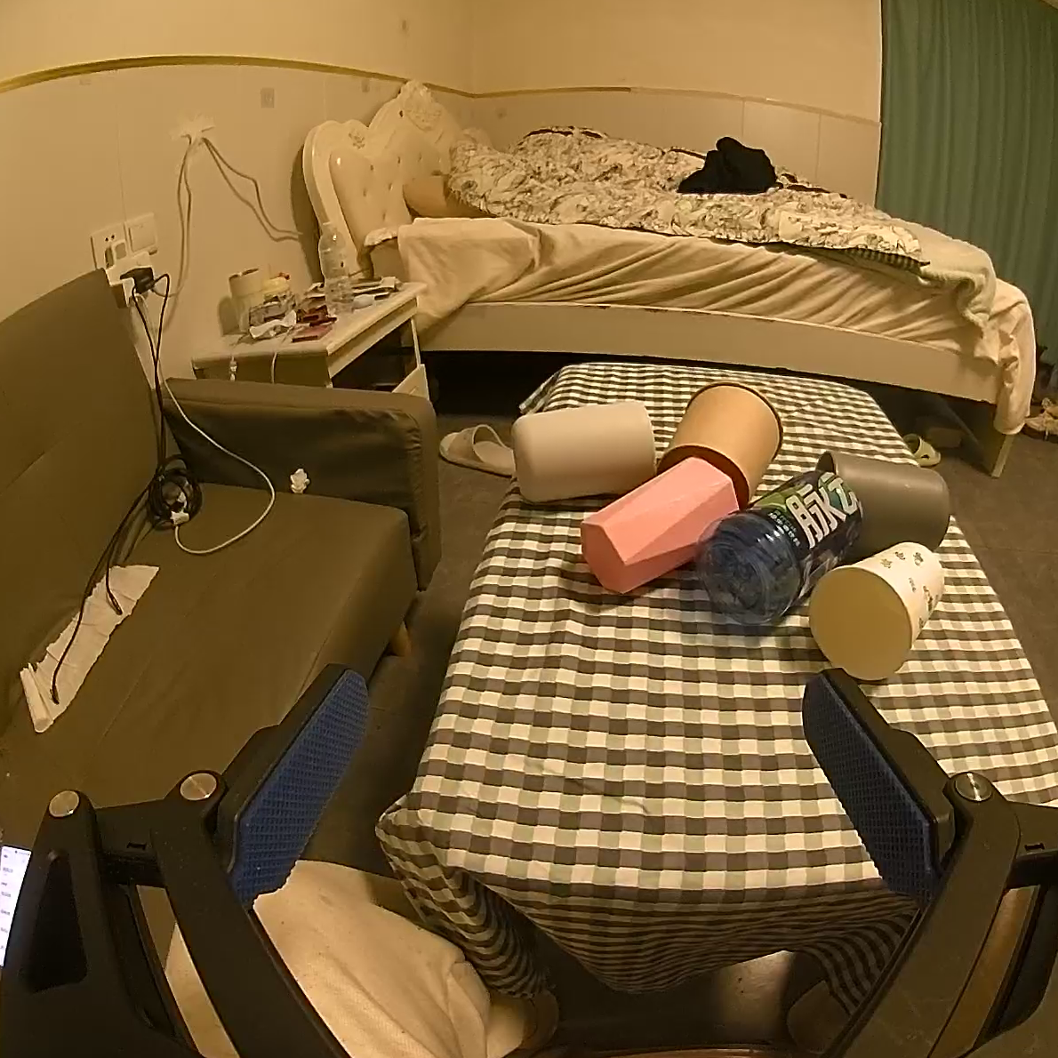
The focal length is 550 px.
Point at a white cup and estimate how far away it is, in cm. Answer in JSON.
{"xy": [581, 450], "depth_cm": 40.0}
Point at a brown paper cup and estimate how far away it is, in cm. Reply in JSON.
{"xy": [723, 436], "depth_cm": 38.0}
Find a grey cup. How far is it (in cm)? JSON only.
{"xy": [896, 501], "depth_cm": 34.6}
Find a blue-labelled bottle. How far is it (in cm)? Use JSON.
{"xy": [776, 546], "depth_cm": 30.2}
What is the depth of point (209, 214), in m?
0.871
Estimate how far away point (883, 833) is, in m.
0.068
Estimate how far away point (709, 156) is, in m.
1.698
